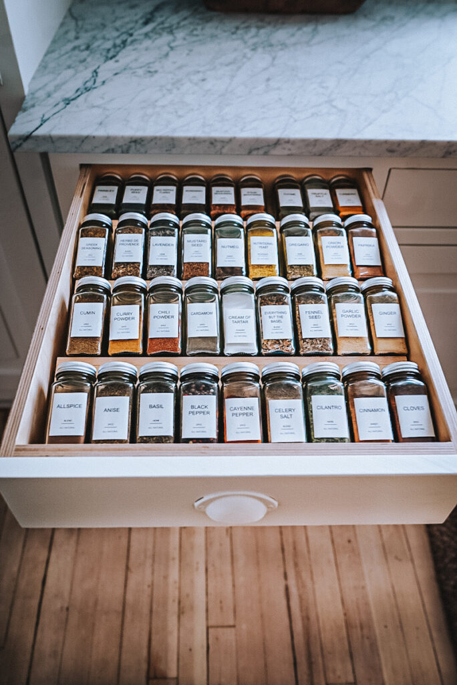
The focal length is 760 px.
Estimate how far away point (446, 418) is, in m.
0.814
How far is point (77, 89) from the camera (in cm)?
112.7
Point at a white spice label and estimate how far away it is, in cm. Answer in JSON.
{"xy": [111, 419], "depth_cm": 83.2}
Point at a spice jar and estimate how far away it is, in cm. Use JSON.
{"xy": [69, 403], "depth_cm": 83.8}
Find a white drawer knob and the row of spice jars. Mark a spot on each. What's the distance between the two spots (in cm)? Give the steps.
White drawer knob: pixel (235, 507), depth ≈ 77.8 cm
Row of spice jars: pixel (240, 403), depth ≈ 84.6 cm
Offset in the image plane ≈ 10.1 cm
Depth offset = 84.6 - 77.8 = 6.8 cm
Straight-line distance = √(offset in the image plane² + depth offset²) = √(10.1² + 6.8²) = 12.2 cm
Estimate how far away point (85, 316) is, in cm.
92.0
